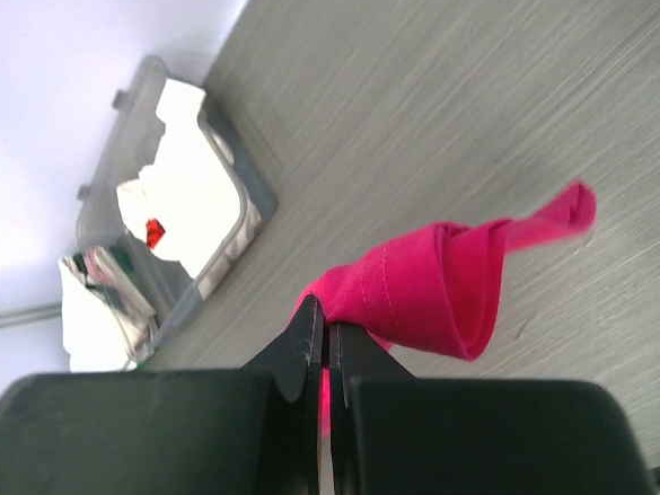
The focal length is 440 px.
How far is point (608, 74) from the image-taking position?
0.357 meters

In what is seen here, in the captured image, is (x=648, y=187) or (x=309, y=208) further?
(x=309, y=208)

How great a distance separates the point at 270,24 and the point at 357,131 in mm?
209

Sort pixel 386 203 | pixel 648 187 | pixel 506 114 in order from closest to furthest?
pixel 648 187 → pixel 506 114 → pixel 386 203

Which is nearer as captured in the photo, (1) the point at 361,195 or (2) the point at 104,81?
(1) the point at 361,195

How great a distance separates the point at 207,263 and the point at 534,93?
1.550 feet

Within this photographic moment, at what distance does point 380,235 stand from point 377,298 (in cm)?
39.2

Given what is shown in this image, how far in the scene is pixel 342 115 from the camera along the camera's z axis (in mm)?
529

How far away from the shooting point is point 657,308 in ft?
1.163

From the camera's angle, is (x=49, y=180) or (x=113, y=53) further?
(x=49, y=180)

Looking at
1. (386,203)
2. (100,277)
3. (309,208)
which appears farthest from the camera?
(100,277)

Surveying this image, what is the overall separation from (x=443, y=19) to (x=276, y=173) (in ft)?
0.925

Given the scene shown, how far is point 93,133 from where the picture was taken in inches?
27.00

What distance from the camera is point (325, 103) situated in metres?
0.543

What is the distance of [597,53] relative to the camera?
1.180ft

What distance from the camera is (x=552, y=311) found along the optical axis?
0.405m

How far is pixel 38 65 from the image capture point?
554 millimetres

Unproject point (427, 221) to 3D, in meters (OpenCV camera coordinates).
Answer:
(0.105, -0.028, 0.475)

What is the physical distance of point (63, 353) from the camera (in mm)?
981

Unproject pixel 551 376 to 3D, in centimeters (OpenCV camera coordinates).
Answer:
(20.9, 12.2, 41.2)

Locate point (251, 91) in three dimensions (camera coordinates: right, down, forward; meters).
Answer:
(-0.111, -0.219, 0.622)

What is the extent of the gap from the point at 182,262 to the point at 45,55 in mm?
336

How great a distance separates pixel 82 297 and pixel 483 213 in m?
0.737
